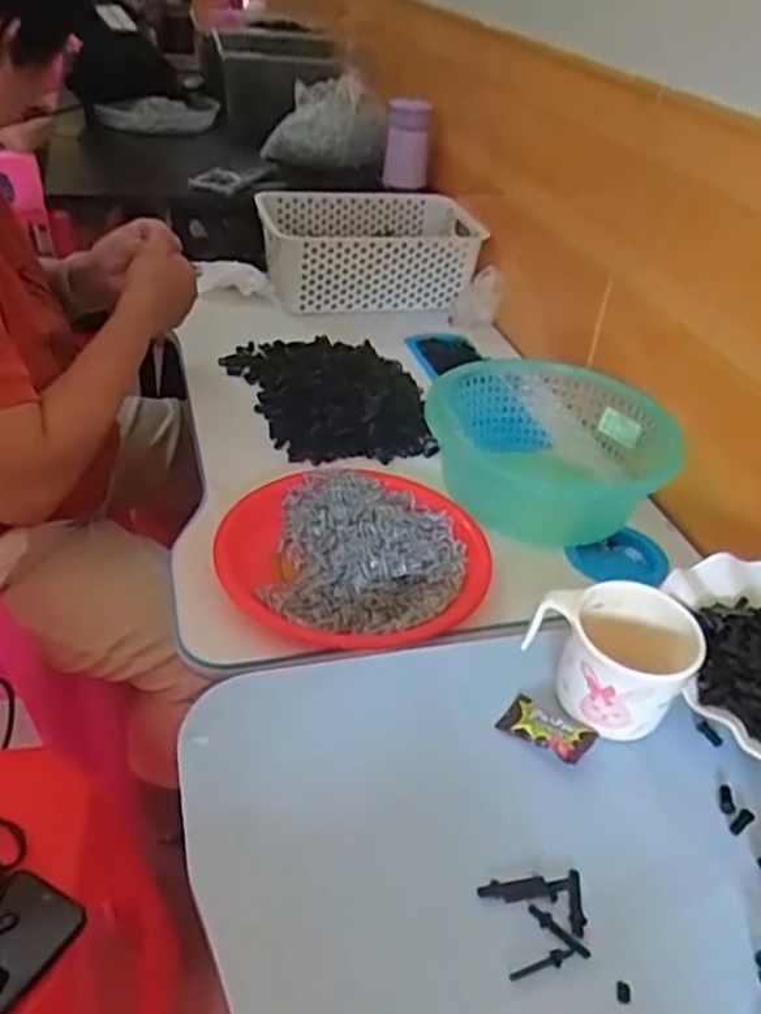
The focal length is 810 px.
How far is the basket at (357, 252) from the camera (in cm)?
115.9
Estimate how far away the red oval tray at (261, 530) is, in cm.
69.5
